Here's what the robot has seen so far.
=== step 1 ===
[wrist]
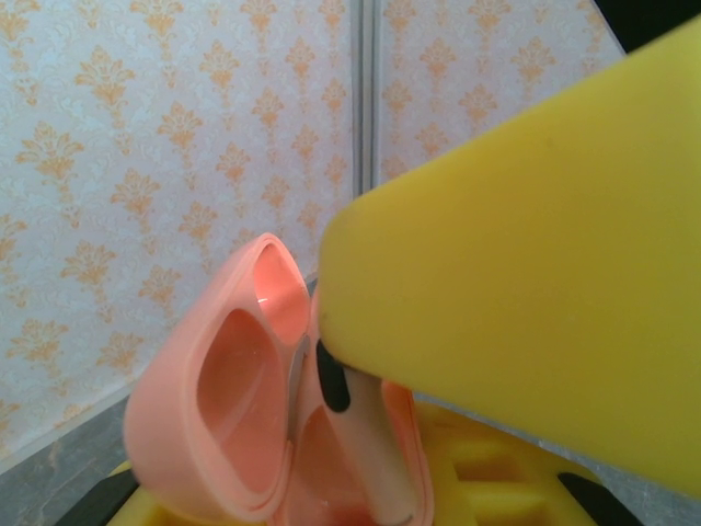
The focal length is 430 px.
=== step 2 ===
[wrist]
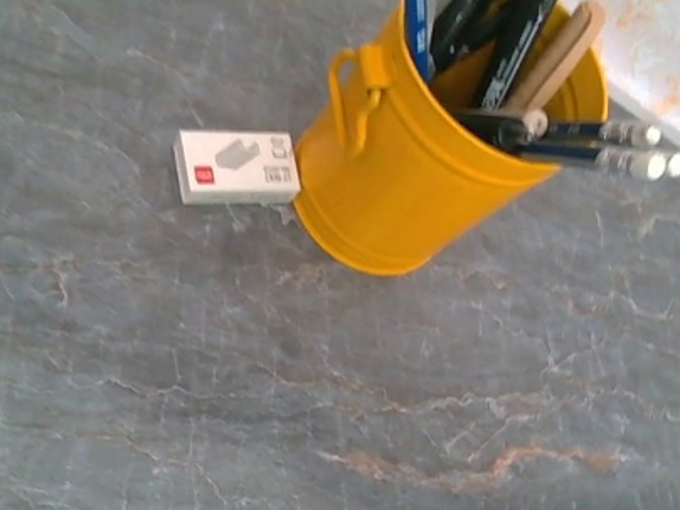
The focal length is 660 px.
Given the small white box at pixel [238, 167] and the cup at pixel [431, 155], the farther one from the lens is the small white box.
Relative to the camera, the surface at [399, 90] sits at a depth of 24.2 cm.
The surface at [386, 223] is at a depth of 29.3 cm.
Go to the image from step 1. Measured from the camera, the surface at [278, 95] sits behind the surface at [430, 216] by 57.9 cm.
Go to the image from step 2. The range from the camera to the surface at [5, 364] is 24.7 cm.
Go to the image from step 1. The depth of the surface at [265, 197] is 65.6 cm.
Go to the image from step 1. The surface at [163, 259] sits 55.0 cm from the camera.
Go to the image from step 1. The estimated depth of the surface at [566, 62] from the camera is 55.1 cm.
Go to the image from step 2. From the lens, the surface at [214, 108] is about 33.2 cm away.
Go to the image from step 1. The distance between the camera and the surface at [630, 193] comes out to 3.0 cm.
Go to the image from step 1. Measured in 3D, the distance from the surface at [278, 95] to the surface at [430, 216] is 63.5 cm.
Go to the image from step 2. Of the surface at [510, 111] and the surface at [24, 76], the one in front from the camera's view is the surface at [510, 111].
